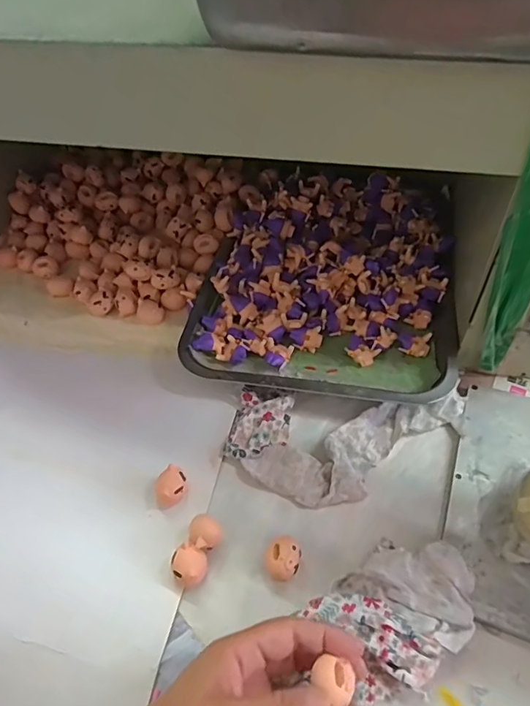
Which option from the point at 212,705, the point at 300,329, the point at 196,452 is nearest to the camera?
the point at 212,705

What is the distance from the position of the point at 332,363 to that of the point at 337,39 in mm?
276

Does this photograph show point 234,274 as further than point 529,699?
Yes

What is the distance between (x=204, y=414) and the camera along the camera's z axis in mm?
457

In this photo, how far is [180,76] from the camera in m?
0.540

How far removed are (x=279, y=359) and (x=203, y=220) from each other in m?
0.222

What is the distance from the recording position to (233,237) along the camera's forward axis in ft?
1.900

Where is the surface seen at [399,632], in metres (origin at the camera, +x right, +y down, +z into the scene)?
(0.089, 0.185, 0.324)

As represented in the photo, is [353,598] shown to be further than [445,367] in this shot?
No

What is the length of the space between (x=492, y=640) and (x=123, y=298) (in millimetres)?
440

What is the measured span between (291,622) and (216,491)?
0.135m

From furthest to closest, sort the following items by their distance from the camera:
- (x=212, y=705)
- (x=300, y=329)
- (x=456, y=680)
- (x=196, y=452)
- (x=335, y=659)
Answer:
(x=300, y=329)
(x=196, y=452)
(x=456, y=680)
(x=335, y=659)
(x=212, y=705)

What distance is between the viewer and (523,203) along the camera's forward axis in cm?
33.1

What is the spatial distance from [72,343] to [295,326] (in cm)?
23.8

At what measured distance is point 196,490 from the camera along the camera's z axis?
415 mm

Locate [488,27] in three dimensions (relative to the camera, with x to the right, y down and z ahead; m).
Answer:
(0.113, -0.164, 0.246)

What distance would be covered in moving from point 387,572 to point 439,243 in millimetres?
352

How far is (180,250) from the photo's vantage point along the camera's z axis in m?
0.573

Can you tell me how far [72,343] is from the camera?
518 millimetres

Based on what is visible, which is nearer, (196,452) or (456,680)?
(456,680)

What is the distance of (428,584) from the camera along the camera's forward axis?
1.135 feet

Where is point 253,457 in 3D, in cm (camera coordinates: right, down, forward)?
(-1.0, 9.1, 42.1)

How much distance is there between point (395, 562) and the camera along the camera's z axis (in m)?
0.355
